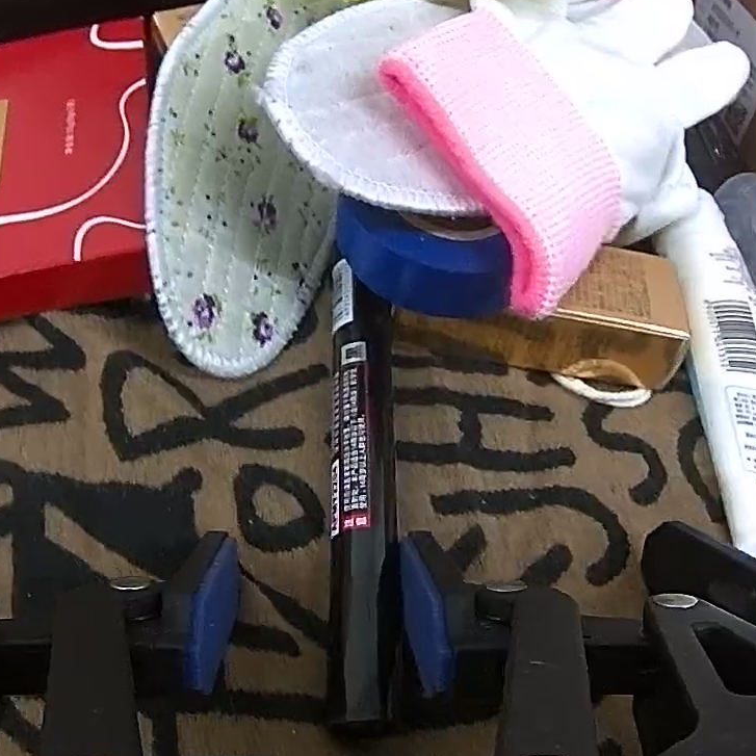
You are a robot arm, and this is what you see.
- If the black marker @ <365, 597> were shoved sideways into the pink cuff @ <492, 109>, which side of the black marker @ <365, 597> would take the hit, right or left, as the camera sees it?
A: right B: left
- A: right
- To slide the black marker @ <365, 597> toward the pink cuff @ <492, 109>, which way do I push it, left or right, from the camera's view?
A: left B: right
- B: right
